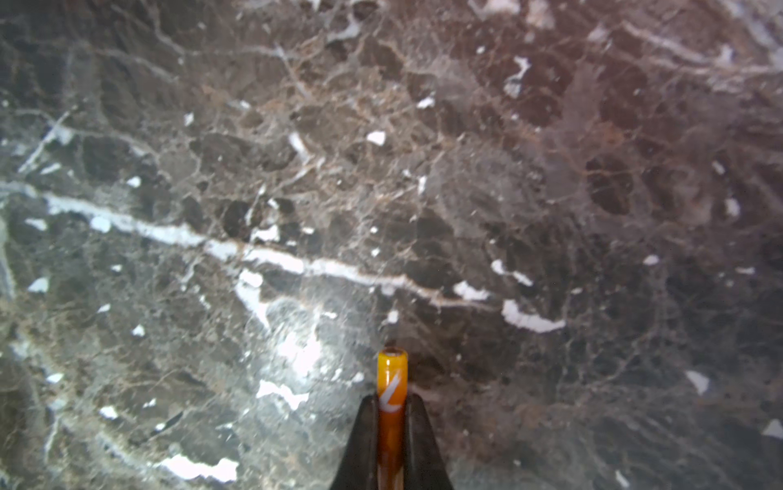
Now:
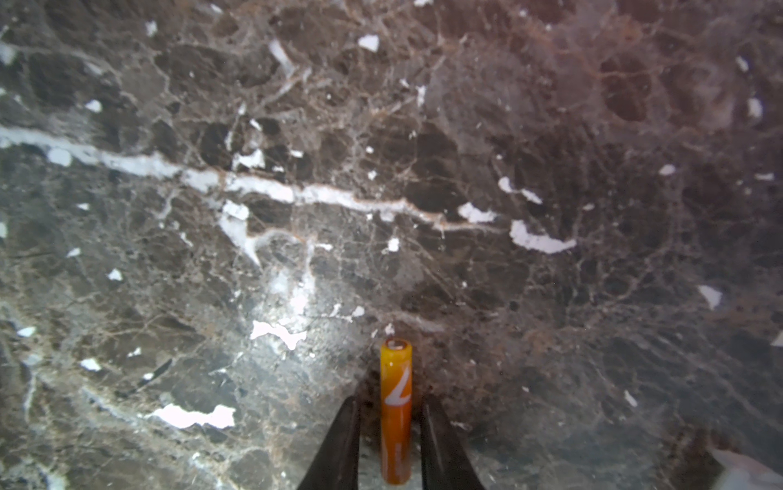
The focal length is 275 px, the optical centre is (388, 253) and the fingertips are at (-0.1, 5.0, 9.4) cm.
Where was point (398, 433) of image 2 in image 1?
out of view
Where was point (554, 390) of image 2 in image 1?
[545, 466]
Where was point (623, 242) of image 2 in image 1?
[610, 325]
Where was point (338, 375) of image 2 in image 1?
[336, 437]
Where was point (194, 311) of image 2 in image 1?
[207, 368]
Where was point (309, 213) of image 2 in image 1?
[317, 284]
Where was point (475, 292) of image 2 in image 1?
[468, 365]
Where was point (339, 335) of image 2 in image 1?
[339, 398]
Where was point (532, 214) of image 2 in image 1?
[523, 294]
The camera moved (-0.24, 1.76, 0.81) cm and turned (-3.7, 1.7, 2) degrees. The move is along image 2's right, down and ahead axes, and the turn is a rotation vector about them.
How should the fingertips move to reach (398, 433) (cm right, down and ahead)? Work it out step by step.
Match in image 1: out of view, so can't triangulate
Depth by eye: about 9.0 cm
Right of the camera: about 0.3 cm
Down from the camera: about 5.5 cm
Offset = (right, down, depth) - fingertips = (0.3, 5.5, 9.0) - (-0.1, 5.0, 9.4) = (0.4, 0.5, -0.4) cm
If I closed now, would that point be between the fingertips? yes
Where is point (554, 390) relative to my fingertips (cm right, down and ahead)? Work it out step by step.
Match in image 1: (545, 466)
Lens distortion: small, but non-square pixels can throw off triangulation
Depth by eye: about 9.4 cm
Right of the camera: about 5.7 cm
Down from the camera: about 4.4 cm
Offset = (right, down, depth) - fingertips = (5.7, 4.4, 9.4) - (-0.1, 5.0, 9.4) = (5.8, -0.6, 0.0) cm
If I closed now, would that point be between the fingertips? no
